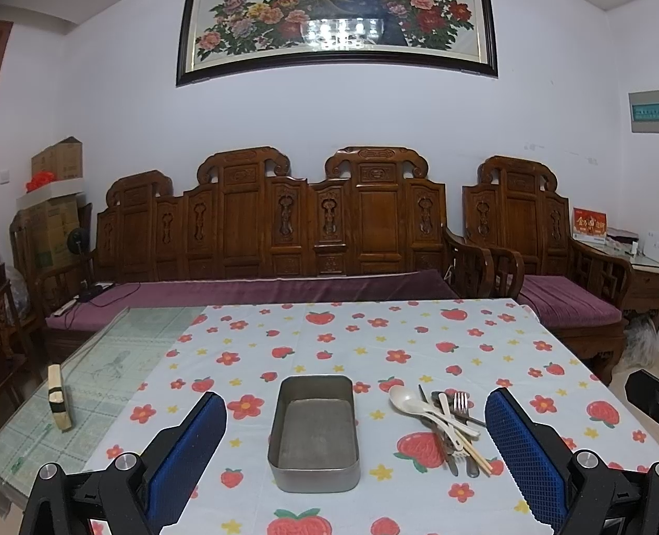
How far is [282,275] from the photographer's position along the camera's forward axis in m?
1.63

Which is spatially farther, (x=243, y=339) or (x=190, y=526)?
(x=243, y=339)

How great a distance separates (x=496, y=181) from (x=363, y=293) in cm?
98.6

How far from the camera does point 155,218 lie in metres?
1.67

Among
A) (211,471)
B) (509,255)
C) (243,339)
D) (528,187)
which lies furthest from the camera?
(528,187)

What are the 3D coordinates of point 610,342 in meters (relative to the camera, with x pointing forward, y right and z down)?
(1.002, 1.260, 0.300)

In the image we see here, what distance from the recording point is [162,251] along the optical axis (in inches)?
65.83

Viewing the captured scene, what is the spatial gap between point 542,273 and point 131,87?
107.88 inches

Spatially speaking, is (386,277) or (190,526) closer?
(190,526)

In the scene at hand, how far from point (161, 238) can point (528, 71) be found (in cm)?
235.3

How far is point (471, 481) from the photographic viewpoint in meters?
0.34

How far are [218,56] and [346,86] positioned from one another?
76.6cm

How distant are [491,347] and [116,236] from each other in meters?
2.04

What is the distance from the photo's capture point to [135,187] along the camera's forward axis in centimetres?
165.9

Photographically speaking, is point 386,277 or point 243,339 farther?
point 386,277

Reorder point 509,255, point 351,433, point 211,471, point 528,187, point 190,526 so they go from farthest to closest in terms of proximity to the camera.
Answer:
1. point 528,187
2. point 509,255
3. point 351,433
4. point 211,471
5. point 190,526

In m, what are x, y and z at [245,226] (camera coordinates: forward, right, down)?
(1.637, -0.441, -0.220)

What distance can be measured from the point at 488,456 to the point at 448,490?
0.311ft

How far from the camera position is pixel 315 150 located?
160.1 cm

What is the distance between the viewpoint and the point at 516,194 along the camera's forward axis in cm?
152.2

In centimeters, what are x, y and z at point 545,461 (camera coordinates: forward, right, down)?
(5.8, 5.6, 5.0)

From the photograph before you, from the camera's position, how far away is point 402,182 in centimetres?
157.6

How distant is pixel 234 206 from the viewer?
1.64 meters
